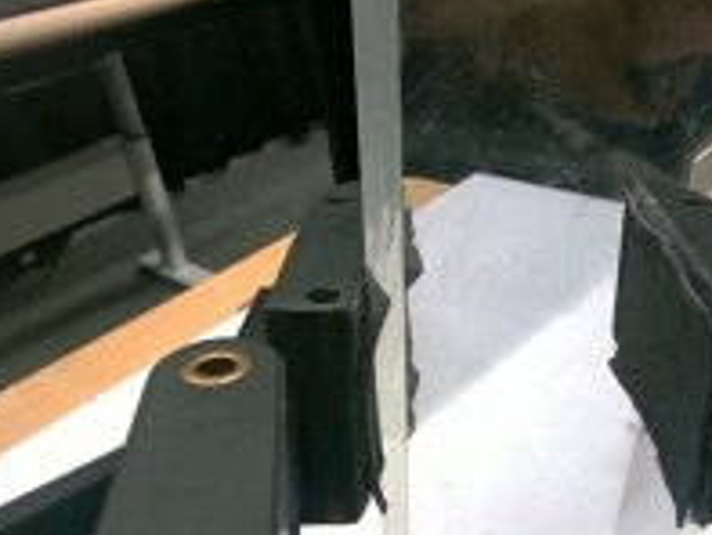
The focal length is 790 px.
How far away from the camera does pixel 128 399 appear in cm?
51.5

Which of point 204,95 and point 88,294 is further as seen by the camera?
point 204,95

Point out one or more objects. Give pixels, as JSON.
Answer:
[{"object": "stand", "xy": [377, 63]}]

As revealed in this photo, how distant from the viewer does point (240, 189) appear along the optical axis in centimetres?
272.7

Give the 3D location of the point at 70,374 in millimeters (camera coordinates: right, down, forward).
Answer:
(-202, 77, 591)

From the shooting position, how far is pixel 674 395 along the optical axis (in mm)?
88

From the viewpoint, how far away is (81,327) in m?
2.031

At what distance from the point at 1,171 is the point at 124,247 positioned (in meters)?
0.395

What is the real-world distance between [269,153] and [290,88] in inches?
10.10

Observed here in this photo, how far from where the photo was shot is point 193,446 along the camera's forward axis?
2.71 inches

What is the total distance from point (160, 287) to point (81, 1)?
79.8 cm

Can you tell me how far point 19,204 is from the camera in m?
1.878

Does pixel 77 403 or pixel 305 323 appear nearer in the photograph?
pixel 305 323

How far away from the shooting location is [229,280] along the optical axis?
68.0 cm

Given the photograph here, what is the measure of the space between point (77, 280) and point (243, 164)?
2.784 feet

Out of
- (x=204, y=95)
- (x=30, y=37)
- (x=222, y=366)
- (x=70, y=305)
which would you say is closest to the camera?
(x=222, y=366)

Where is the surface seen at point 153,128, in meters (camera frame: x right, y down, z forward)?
(-0.620, -0.434, 2.556)

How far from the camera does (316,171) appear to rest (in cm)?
279.6
